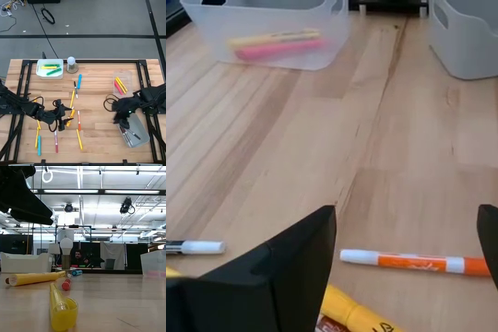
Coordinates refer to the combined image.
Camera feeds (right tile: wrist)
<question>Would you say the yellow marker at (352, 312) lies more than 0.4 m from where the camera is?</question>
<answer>Nope</answer>
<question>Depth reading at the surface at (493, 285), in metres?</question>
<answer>0.191 m</answer>
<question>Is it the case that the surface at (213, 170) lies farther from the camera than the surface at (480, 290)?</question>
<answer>Yep</answer>
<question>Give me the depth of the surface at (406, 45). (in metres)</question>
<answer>0.435 m</answer>
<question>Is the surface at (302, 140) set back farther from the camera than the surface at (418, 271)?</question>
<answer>Yep</answer>
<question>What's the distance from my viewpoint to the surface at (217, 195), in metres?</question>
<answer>0.290 m</answer>
